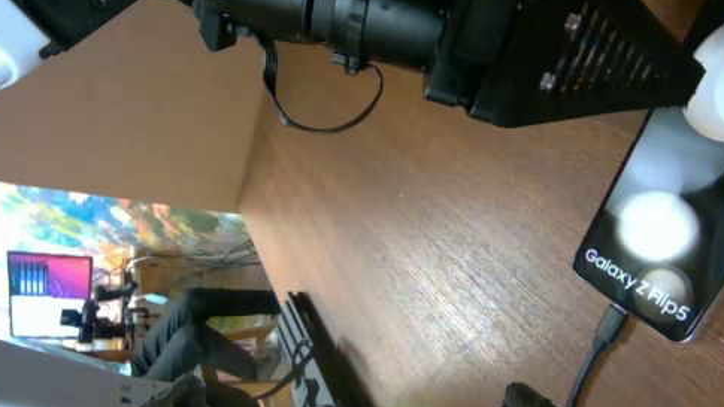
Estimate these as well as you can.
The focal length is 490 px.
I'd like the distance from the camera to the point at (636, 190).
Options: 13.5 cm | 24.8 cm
24.8 cm
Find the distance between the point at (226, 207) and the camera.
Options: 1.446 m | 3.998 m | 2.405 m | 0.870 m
0.870 m
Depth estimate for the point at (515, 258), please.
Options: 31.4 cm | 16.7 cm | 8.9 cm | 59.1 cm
31.4 cm
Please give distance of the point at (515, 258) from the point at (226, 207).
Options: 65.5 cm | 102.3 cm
65.5 cm
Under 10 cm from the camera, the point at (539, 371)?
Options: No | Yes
No
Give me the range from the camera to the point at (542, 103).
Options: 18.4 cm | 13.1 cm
18.4 cm
